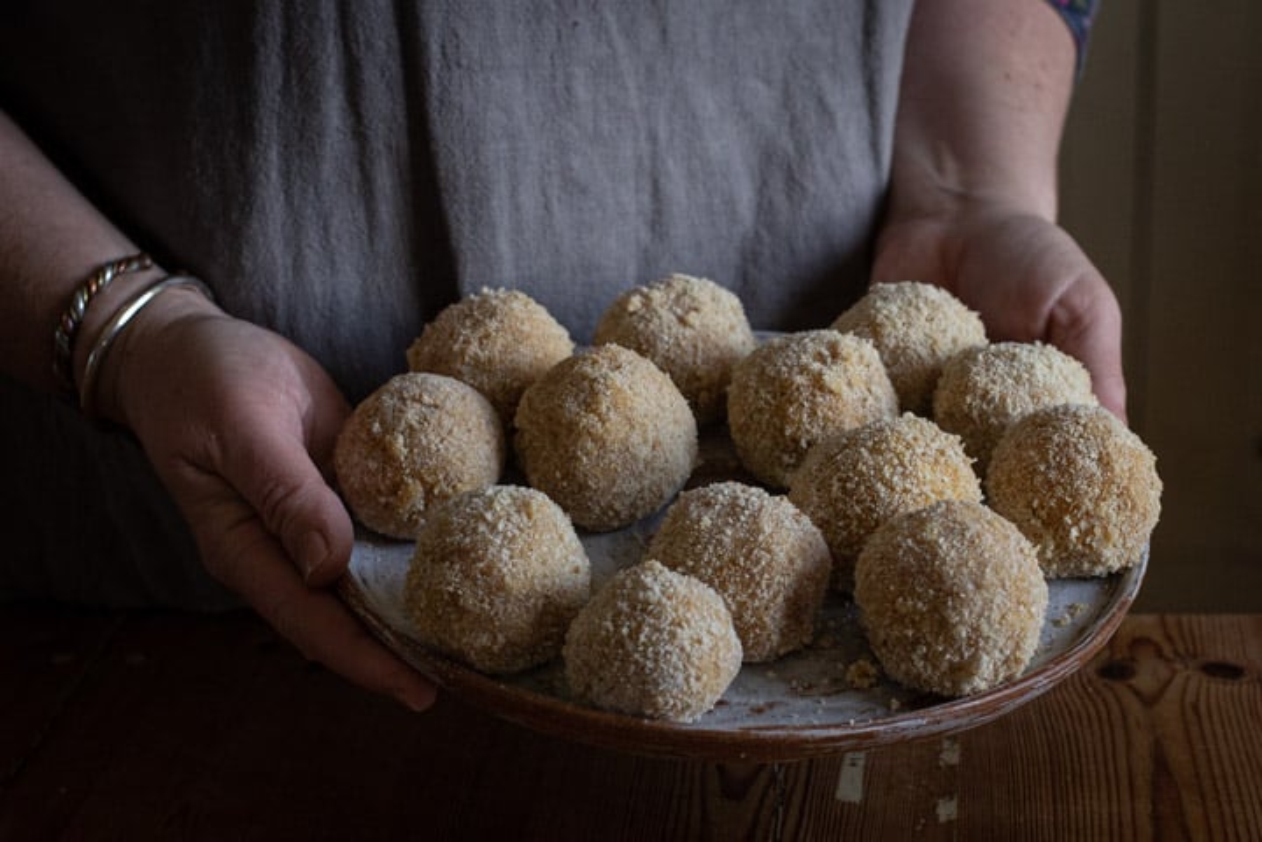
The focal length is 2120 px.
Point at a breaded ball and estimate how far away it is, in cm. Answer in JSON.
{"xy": [950, 599], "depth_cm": 70.6}
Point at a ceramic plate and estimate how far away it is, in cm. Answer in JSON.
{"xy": [763, 692], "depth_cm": 71.1}
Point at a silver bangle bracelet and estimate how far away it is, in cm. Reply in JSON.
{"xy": [121, 327], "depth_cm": 89.3}
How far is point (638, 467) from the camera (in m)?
0.81
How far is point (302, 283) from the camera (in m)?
0.94
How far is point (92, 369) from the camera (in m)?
0.89
